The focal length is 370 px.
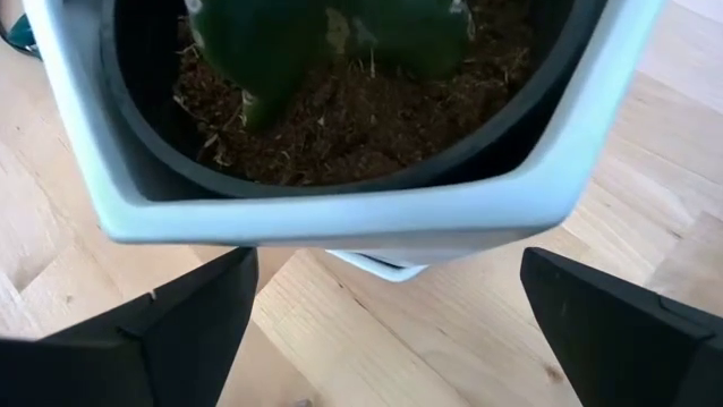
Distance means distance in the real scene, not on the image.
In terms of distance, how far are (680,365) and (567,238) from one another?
0.420ft

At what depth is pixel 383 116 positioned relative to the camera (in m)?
0.082

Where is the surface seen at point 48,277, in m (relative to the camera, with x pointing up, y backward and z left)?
(-0.045, -0.224, 0.192)

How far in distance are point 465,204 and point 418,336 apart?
141mm

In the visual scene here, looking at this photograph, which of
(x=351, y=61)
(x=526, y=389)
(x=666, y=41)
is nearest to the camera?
(x=351, y=61)

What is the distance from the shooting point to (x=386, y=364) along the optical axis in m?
0.179

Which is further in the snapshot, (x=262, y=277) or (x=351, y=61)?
(x=262, y=277)

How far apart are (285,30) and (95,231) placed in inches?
8.73

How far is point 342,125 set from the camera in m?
0.083

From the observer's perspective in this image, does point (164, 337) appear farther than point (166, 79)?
No

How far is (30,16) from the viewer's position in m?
0.083

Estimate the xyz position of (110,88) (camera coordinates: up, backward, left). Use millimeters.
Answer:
(25, -81, 56)

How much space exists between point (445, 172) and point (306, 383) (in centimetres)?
15.8

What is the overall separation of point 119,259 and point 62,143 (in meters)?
0.100

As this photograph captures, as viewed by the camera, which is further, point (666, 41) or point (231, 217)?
point (666, 41)

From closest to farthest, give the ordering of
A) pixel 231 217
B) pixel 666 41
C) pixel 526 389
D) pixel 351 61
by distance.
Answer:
pixel 231 217 < pixel 351 61 < pixel 526 389 < pixel 666 41

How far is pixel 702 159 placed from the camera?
0.178m

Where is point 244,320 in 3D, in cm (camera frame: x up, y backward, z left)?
(-3.1, -9.6, 3.1)

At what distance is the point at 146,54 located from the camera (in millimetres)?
91

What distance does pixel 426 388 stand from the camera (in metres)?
0.173

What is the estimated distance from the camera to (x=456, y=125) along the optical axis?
79mm

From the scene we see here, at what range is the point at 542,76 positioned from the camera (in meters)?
0.063

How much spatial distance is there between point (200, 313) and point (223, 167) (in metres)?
0.032
